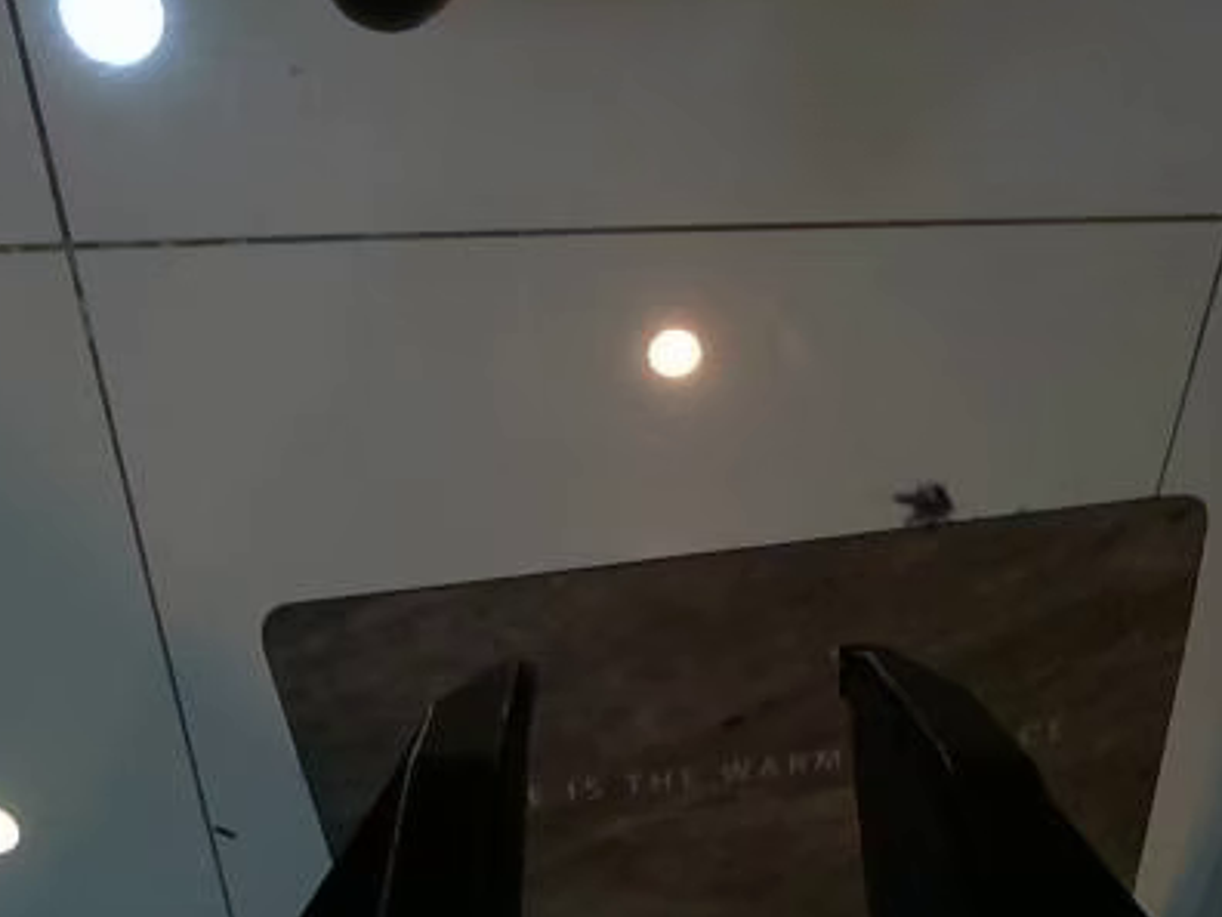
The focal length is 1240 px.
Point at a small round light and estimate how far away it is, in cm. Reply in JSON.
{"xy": [109, 10], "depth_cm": 56.1}
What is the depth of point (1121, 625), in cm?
77.6
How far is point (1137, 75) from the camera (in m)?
0.596
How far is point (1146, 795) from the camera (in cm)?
85.7
